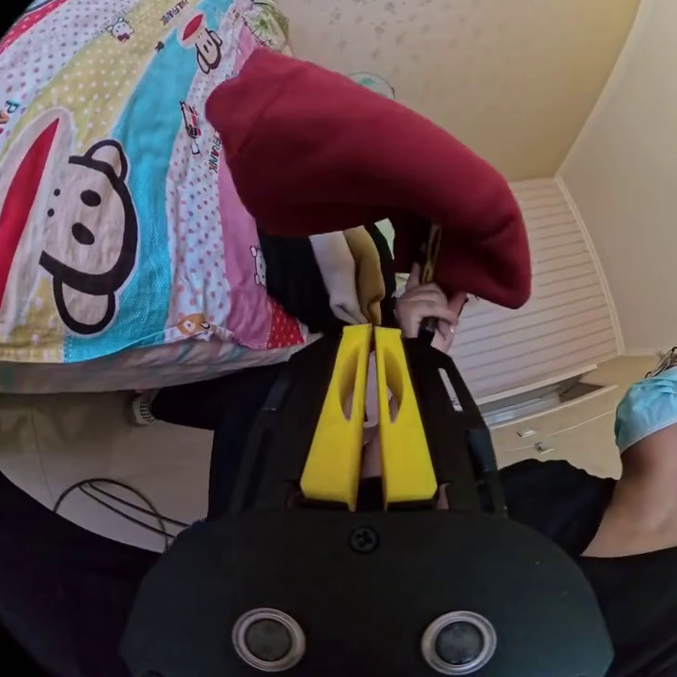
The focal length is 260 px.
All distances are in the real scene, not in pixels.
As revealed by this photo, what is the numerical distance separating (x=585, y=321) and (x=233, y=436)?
302.3 centimetres

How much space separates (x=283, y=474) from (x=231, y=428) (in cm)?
47.8

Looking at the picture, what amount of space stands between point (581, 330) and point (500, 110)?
2.178 metres

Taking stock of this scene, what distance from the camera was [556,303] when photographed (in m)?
2.023

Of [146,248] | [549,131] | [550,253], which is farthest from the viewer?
[550,253]

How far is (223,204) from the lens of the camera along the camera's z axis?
1.303 ft

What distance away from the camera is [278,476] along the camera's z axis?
0.067 meters

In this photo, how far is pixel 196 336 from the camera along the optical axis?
321mm

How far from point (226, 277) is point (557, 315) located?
2.817m

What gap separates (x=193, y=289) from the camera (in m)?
0.317

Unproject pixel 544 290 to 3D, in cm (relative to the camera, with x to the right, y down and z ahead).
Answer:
(202.1, -47.9, 208.1)

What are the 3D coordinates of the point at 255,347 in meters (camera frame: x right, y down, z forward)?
(-0.145, 0.016, 0.453)

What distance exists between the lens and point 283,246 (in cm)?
50.1

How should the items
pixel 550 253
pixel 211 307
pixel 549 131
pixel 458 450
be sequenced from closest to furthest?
1. pixel 458 450
2. pixel 211 307
3. pixel 549 131
4. pixel 550 253

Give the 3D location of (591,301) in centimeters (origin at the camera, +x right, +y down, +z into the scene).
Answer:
(255.7, -37.4, 188.6)

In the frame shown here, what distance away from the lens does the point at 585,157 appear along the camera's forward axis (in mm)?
1457

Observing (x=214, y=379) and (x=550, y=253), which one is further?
(x=550, y=253)

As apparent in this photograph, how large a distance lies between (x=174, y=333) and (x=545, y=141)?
3.081 metres

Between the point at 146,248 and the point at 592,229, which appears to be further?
the point at 592,229

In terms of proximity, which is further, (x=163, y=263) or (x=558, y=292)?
(x=558, y=292)

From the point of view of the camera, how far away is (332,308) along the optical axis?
54.1 centimetres

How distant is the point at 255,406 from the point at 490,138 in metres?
2.628

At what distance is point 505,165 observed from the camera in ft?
6.487
